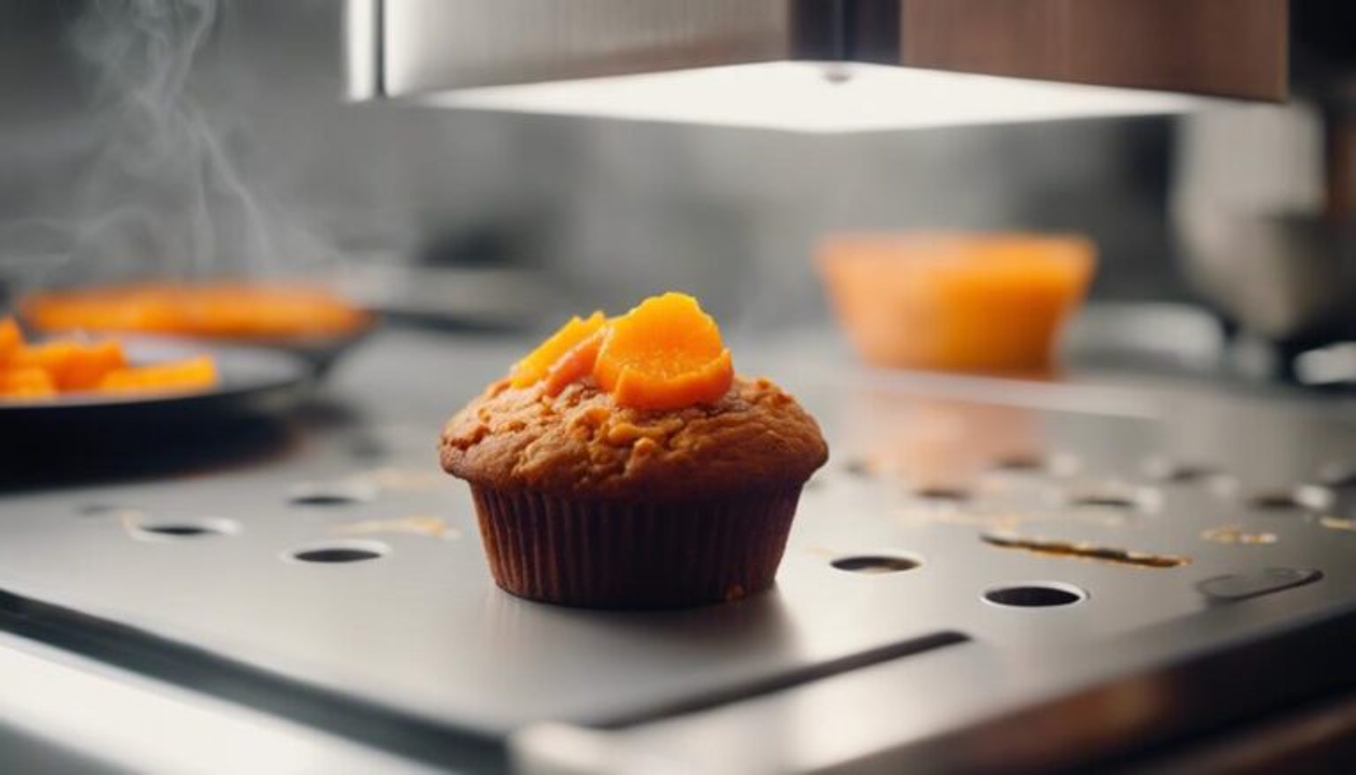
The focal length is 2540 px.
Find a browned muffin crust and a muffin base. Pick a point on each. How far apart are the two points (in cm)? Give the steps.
Browned muffin crust: at (632, 442), depth ≈ 49.3 cm
Muffin base: at (634, 548), depth ≈ 49.1 cm
Gap across the image ≈ 2.0 cm
Depth gap = 49.3 - 49.1 = 0.2 cm
Straight-line distance = √(gap across the image² + depth gap²) = √(2.0² + 0.2²) = 2.0 cm
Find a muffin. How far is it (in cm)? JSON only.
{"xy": [634, 463], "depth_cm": 48.9}
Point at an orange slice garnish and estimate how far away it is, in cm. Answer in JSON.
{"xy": [664, 355], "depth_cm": 50.3}
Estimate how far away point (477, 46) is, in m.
0.542
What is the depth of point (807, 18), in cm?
47.5
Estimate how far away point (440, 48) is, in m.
0.551
